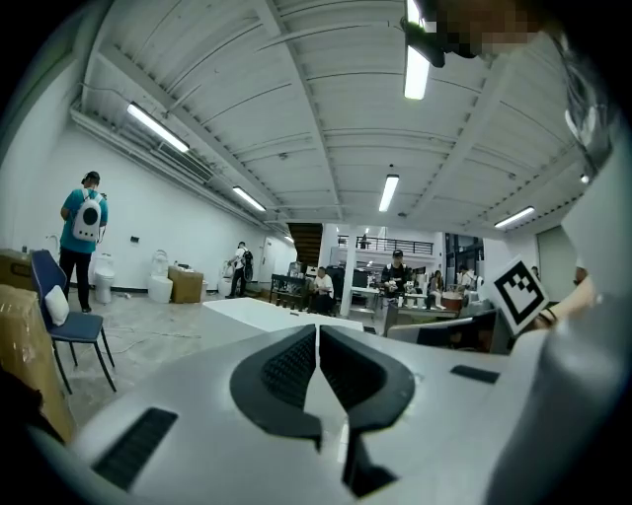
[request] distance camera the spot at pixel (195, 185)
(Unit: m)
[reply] 2.74
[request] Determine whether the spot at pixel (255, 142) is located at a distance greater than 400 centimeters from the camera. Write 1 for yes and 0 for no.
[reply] 0
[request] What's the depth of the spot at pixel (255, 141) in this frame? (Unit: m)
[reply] 2.04
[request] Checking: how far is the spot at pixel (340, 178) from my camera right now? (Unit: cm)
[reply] 283
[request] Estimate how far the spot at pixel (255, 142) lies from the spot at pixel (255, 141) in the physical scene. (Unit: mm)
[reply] 20
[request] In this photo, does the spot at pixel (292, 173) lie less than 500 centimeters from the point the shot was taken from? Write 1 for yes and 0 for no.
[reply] 1
